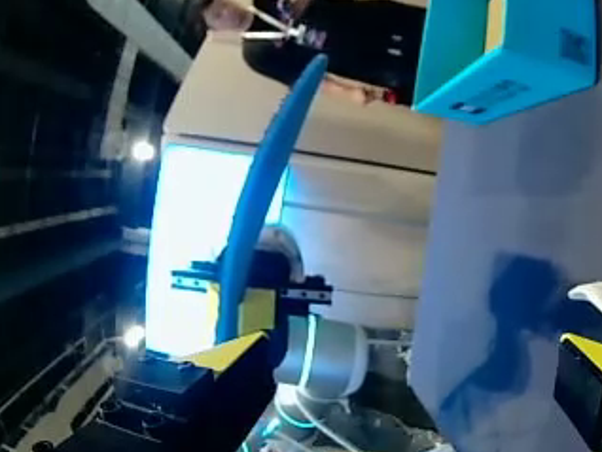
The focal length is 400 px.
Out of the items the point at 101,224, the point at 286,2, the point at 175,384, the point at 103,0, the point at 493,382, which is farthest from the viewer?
the point at 101,224

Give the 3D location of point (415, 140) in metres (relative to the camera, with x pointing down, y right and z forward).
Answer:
(-0.451, 0.595, 2.005)

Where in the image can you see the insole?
(265, 176)

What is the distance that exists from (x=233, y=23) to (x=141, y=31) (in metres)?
3.474

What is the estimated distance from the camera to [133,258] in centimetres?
507.5

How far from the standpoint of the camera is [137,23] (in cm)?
428.4

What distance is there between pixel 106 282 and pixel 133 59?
9.394 feet

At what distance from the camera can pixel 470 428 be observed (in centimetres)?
60.2

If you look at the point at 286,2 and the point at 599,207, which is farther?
the point at 286,2

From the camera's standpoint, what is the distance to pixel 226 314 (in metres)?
0.220

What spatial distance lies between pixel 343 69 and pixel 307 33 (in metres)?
0.251

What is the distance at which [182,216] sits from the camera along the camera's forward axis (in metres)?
1.944

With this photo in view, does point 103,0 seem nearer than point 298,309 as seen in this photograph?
No

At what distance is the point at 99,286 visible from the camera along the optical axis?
486.6 centimetres

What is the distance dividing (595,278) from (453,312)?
0.422 metres

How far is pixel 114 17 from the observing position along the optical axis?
3841mm

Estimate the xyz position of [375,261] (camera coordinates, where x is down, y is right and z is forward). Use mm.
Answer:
(189, 386, 2050)

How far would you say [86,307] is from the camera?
4592 mm
